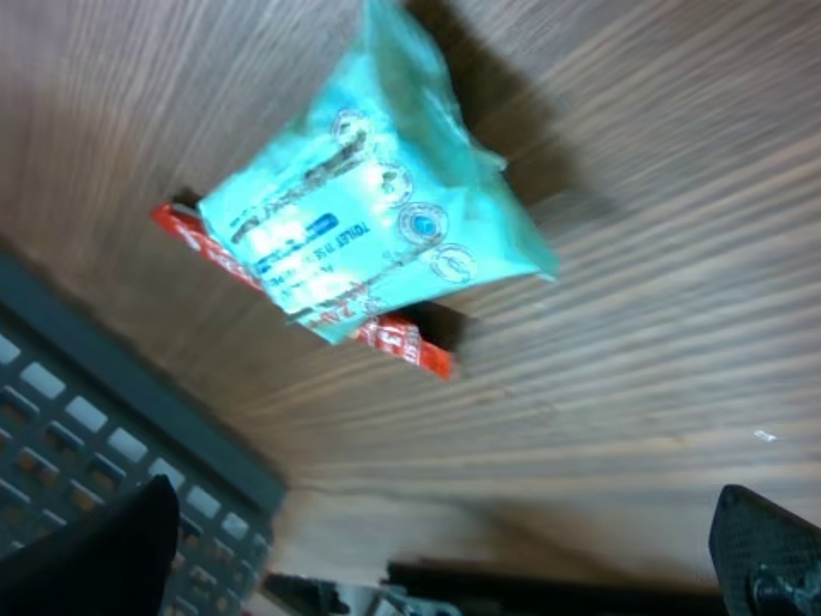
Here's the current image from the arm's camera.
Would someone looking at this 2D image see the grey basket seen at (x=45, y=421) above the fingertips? yes
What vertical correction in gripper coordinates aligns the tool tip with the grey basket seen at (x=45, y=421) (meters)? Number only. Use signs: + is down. 0.155
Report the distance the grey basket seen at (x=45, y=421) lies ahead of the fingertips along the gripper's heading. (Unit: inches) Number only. 9.2
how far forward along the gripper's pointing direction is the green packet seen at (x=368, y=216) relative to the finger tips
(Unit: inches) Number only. 3.4
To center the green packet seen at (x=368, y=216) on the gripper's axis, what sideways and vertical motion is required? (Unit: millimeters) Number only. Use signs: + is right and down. -23, -28
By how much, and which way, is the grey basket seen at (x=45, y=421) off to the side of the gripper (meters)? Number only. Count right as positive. -0.273
